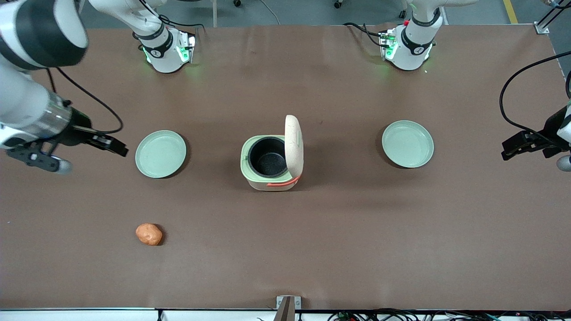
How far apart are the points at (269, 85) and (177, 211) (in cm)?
62.1
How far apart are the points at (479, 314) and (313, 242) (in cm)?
57.1
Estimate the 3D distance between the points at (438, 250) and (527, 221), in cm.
34.4
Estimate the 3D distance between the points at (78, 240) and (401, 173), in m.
1.197
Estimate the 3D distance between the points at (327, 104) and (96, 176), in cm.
95.5
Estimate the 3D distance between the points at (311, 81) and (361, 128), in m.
0.296
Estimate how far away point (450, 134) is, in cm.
116.7
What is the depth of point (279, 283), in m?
0.980
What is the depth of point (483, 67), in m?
1.285
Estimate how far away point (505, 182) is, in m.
1.090
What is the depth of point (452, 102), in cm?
121.9
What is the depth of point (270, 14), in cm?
246.3
